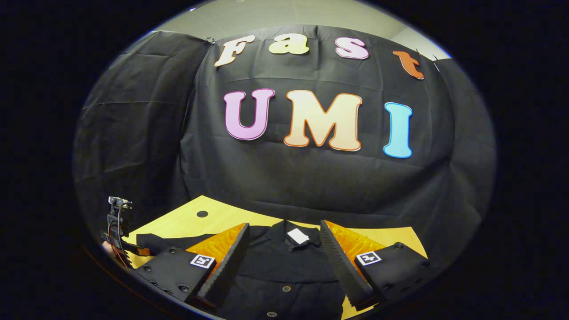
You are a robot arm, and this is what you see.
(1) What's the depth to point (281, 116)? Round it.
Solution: 26 inches from the camera.
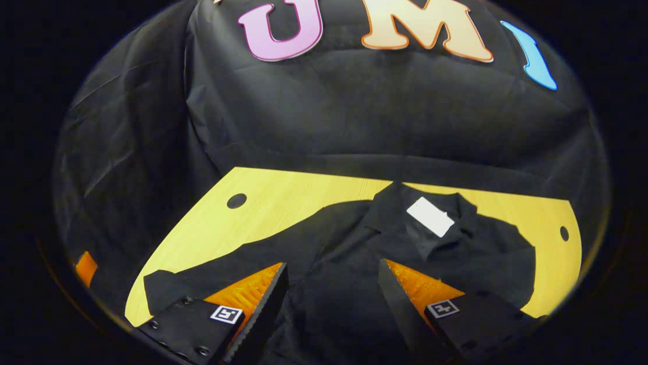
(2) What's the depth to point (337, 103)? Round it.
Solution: 20 inches from the camera.
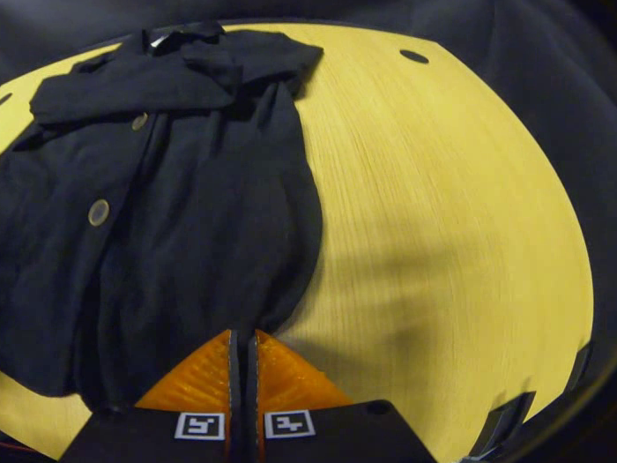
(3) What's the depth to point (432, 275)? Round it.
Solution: 8 inches from the camera.
